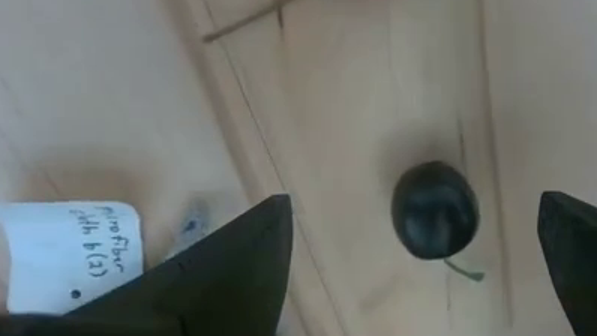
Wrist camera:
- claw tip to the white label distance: 10 cm
